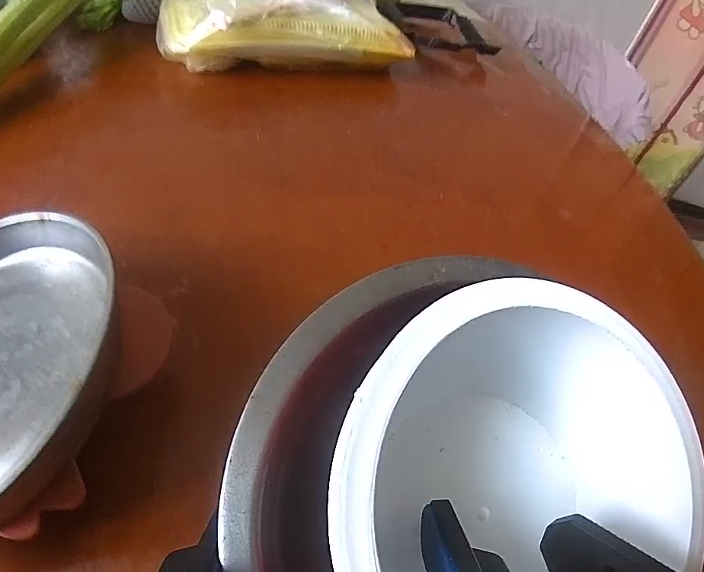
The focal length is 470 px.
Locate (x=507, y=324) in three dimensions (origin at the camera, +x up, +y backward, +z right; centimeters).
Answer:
(-0.9, -11.4, 3.9)

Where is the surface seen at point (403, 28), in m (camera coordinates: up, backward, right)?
(0.313, -0.502, 0.061)

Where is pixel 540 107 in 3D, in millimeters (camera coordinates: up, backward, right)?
(210, -475, 207)

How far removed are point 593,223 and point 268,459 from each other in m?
0.340

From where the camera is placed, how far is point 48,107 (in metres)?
0.298

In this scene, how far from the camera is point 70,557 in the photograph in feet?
0.415

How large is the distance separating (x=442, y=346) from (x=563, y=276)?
21.6 cm

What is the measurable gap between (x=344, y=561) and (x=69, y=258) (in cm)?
16.4

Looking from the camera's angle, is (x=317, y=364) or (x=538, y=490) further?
(x=538, y=490)

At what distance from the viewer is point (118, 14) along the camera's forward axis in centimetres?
41.8

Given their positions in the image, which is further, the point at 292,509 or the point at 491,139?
the point at 491,139

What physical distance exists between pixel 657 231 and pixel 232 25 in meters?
0.402

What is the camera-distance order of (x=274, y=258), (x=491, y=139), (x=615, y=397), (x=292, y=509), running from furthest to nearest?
(x=491, y=139) > (x=274, y=258) > (x=615, y=397) > (x=292, y=509)

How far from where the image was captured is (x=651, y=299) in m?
0.304

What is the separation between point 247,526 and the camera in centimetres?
8.4

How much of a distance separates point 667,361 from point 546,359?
21.2cm

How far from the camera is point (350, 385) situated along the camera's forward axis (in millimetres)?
105

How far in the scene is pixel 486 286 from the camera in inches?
4.16

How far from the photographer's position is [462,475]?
12.8 cm

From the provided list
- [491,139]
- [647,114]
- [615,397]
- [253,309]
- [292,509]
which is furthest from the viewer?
[647,114]

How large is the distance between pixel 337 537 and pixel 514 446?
81mm

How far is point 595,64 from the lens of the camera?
43.86 inches

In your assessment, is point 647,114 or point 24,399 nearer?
point 24,399
